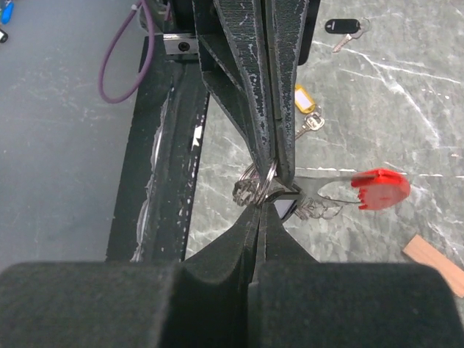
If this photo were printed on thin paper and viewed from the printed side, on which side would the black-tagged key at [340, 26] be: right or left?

right

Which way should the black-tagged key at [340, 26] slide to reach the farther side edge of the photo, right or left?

left

